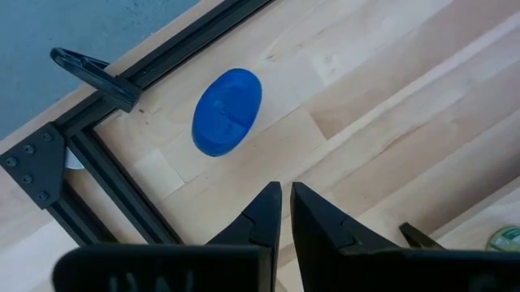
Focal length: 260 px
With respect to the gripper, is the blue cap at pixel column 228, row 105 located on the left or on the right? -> left
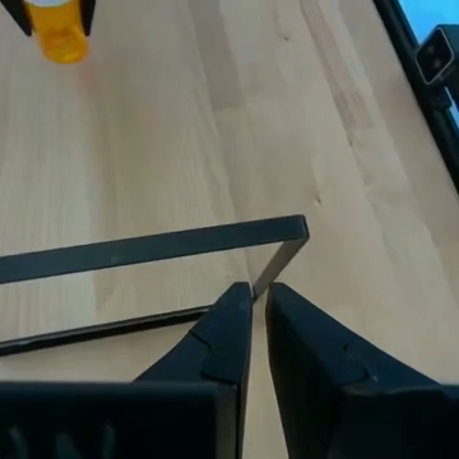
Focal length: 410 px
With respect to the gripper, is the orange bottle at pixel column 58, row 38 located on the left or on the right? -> left
